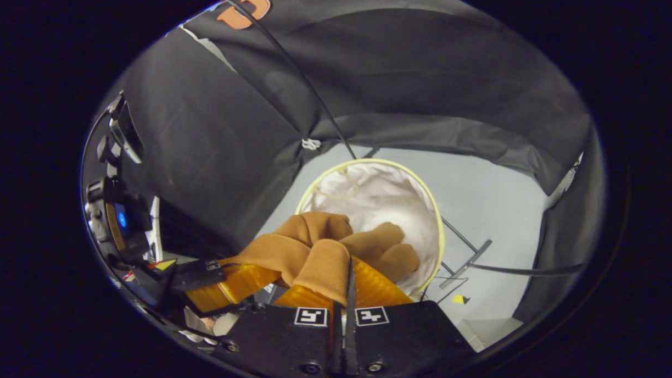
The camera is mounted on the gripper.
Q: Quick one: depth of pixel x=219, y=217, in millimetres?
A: Its depth is about 1072 millimetres.
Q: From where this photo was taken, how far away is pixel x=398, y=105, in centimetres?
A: Pixel x=398, y=105 sits about 70.2 centimetres away.
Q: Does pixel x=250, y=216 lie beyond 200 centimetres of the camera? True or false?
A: False.
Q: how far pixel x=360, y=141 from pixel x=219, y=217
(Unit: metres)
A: About 1.145 metres.
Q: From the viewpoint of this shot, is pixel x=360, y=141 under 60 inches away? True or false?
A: True.
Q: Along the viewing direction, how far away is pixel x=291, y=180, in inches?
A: Close to 41.6 inches.
